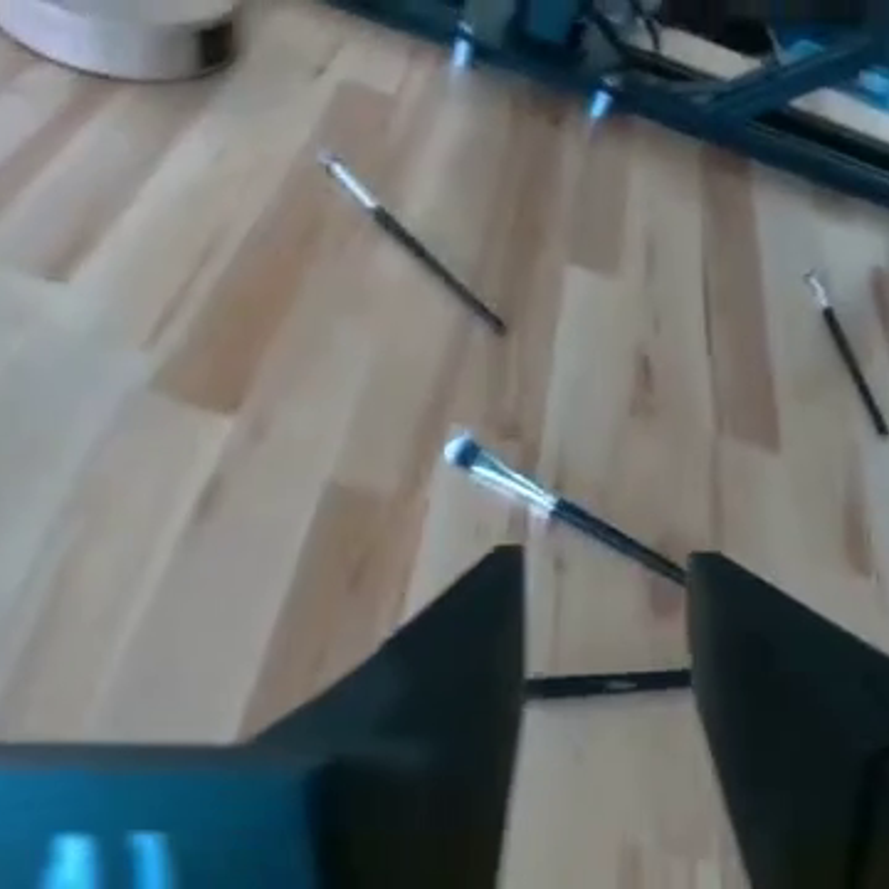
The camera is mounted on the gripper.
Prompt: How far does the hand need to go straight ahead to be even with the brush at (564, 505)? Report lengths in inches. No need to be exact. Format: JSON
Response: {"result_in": 9}

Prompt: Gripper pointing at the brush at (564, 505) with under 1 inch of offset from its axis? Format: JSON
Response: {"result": false}

